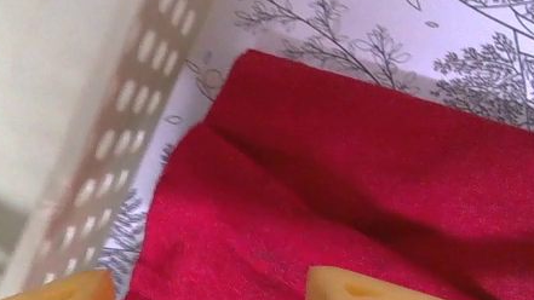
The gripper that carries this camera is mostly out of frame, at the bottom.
- the t-shirt at column 355, row 177 lateral position vs fingertips: 1.9in right.
- the t-shirt at column 355, row 177 offset from fingertips along pointing direction: 2.5in.
